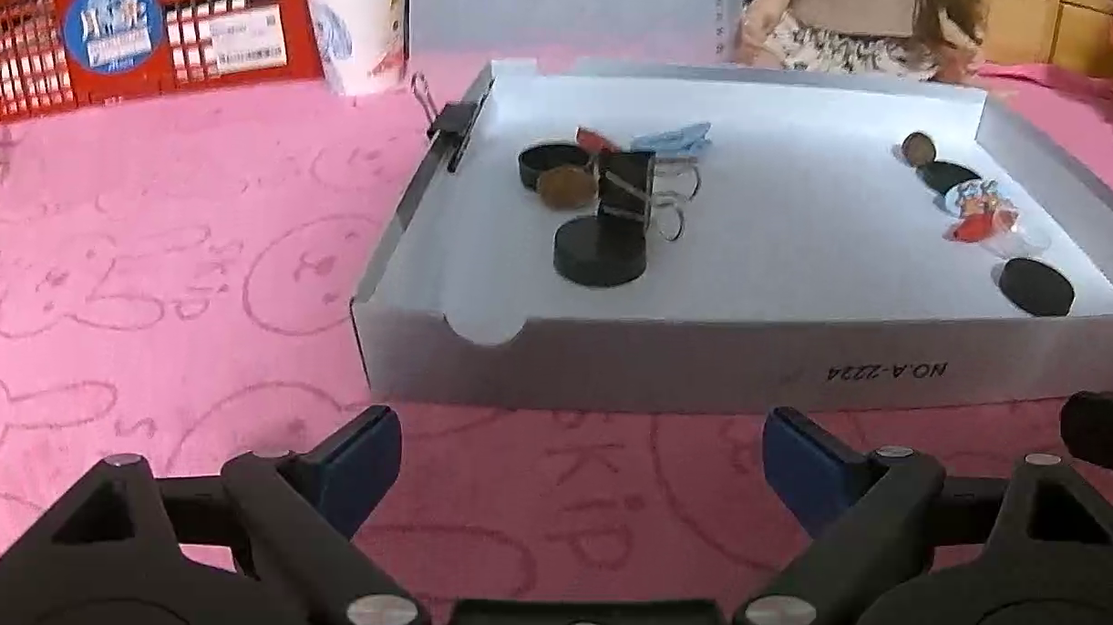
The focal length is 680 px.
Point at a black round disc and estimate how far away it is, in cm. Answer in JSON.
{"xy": [597, 251], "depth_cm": 23.9}
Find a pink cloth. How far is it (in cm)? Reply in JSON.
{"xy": [151, 280], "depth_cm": 24.0}
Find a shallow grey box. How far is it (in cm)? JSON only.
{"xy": [815, 283], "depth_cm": 24.1}
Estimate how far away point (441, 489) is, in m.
0.16
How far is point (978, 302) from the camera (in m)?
0.23
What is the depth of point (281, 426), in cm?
18.0
